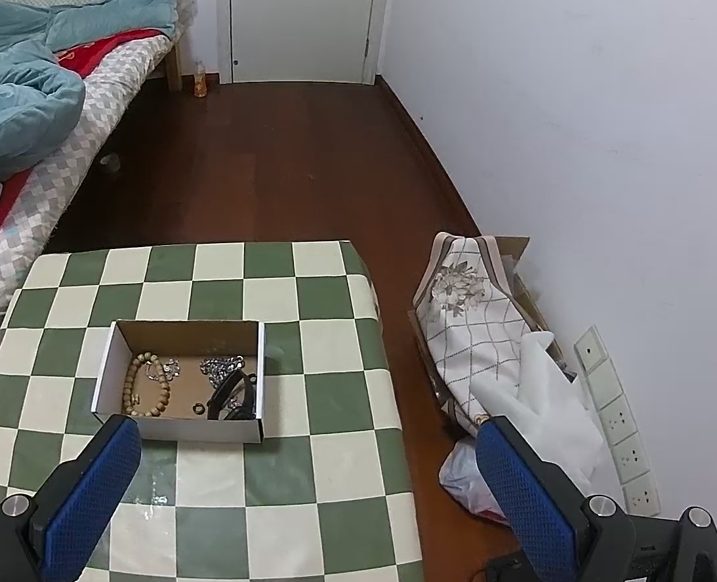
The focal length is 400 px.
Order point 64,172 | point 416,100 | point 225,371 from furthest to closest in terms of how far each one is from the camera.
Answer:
point 416,100
point 64,172
point 225,371

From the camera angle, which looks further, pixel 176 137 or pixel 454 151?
pixel 176 137

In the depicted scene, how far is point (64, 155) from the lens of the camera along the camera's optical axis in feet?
2.40

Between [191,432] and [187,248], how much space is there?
1.042ft

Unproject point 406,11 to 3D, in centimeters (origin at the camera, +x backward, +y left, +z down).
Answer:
(-170.7, -29.2, -142.8)

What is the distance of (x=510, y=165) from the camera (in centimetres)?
111.2

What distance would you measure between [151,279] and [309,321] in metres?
0.25

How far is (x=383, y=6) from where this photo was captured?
1.91 metres

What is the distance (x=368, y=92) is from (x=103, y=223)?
67.34 inches

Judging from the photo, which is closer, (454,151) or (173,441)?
(173,441)

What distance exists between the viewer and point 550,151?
3.015 feet

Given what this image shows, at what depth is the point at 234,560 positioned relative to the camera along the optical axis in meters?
0.33

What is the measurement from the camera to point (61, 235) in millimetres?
1151

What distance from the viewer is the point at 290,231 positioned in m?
1.32

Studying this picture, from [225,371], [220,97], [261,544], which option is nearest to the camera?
[261,544]

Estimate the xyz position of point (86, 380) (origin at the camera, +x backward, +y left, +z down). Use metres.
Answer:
(-0.422, 0.343, 0.114)

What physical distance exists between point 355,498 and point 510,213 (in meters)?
0.99

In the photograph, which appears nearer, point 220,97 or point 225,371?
point 225,371

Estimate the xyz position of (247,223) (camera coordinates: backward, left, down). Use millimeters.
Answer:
(-1319, 371, -232)

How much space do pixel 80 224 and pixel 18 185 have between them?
0.67 m

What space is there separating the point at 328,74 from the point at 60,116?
6.340 ft

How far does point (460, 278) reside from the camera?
0.90 m

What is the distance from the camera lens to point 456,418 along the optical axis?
0.81 meters
